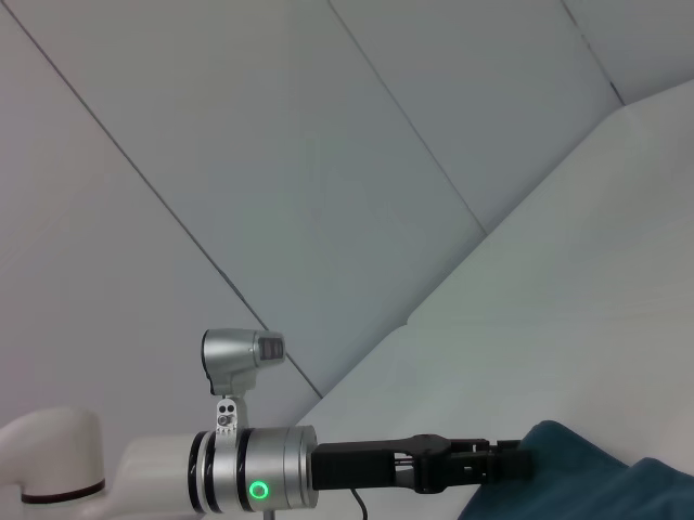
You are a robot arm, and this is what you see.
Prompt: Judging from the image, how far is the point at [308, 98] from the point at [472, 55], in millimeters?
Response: 300 millimeters

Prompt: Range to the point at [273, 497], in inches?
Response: 17.9 inches

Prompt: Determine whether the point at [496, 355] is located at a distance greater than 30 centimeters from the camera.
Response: yep

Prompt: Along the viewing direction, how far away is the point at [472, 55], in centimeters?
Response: 106.9 centimeters

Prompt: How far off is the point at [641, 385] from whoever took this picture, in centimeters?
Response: 50.4 centimeters

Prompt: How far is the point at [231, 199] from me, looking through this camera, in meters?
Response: 0.897 meters

